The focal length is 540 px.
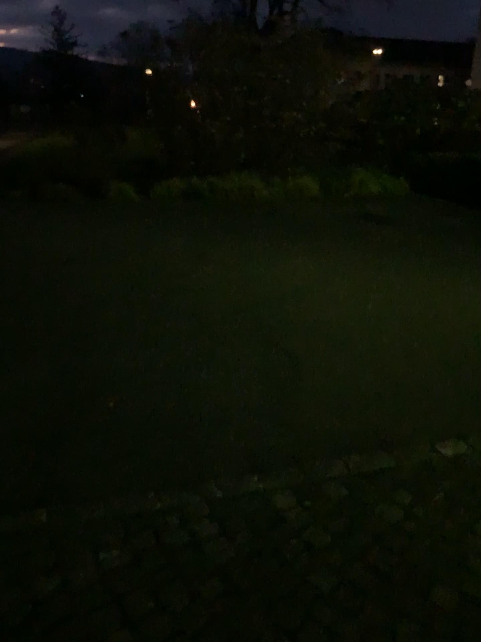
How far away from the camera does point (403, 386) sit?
2.88 metres

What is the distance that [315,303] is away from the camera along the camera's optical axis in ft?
13.1

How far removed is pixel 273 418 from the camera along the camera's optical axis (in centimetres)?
257

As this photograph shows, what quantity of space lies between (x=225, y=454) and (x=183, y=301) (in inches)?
73.1

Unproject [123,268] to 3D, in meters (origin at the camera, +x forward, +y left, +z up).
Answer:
(4.75, 1.03, 0.40)

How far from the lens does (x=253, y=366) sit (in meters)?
3.07

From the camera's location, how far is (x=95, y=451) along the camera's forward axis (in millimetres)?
2301

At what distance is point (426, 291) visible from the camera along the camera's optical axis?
434cm

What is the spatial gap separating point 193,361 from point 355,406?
3.18 feet

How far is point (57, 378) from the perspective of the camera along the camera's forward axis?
2867mm

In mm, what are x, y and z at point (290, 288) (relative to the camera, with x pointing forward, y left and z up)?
(4293, -409, 204)

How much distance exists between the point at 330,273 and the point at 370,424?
7.57 feet

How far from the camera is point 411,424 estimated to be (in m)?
2.54

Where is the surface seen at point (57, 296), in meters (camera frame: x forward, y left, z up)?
(4.06, 1.37, 0.14)

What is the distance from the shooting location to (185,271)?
4.71 metres

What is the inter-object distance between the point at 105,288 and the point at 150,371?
147cm
